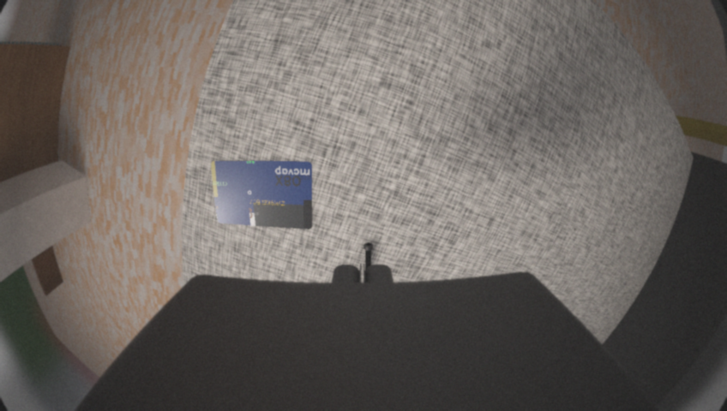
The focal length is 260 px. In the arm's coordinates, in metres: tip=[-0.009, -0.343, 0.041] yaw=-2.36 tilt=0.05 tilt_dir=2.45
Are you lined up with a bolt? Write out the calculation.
Bolt: pixel (368, 253)
Spot straight below the gripper: (361, 208)
Gap right in the picture: about 0.005 m
Gap up in the picture: about -0.036 m
Picture right, in the arm's axes = (cos(yaw), sin(yaw)) = (cos(-2.36), sin(-2.36)) = (-0.710, -0.704)
Picture up, in the arm's axes = (-sin(yaw), cos(yaw)) = (0.704, -0.710)
Move = gap right * picture right + gap up * picture up = 0.005 * (-0.710, -0.704) + (-0.036) * (0.704, -0.710) = (-0.029, 0.022) m
Goal = tip + move = (-0.009, -0.343) + (-0.029, 0.022) = (-0.038, -0.321) m
Distance to move = sqrt((-0.029)^2 + 0.022^2) = 0.036 m
Lined up (within 0.02 m)? 0.036 >= 0.02, so no
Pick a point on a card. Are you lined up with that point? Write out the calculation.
Card: pixel (263, 193)
Spot straight below the gripper: (361, 208)
Gap right in the picture: about -0.076 m
Gap up in the picture: about 0.014 m
Picture right, in the arm's axes = (cos(yaw), sin(yaw)) = (cos(-2.36), sin(-2.36)) = (-0.710, -0.704)
Picture up, in the arm's axes = (-sin(yaw), cos(yaw)) = (0.704, -0.710)
Move = gap right * picture right + gap up * picture up = -0.076 * (-0.710, -0.704) + 0.014 * (0.704, -0.710) = (0.064, 0.044) m
Goal = tip + move = (-0.009, -0.343) + (0.064, 0.044) = (0.055, -0.299) m
Distance to move = sqrt(0.064^2 + 0.044^2) = 0.078 m
Lined up (within 0.02 m)? 0.078 >= 0.02, so no
